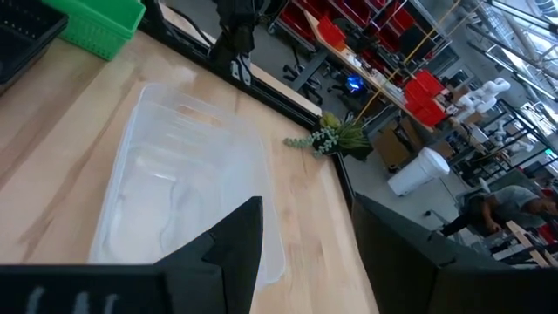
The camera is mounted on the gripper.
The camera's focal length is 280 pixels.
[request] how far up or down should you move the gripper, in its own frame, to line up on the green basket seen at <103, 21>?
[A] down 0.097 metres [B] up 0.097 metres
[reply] [B]
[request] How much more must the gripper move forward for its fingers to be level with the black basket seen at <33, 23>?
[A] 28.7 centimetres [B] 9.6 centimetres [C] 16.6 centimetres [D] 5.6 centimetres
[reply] [A]
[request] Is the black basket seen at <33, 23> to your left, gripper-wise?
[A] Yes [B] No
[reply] [A]
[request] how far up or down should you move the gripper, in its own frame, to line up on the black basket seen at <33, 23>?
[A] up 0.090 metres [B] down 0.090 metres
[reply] [A]
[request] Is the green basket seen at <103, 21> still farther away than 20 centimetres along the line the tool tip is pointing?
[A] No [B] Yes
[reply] [B]
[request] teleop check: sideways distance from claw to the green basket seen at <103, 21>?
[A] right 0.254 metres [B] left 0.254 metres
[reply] [B]
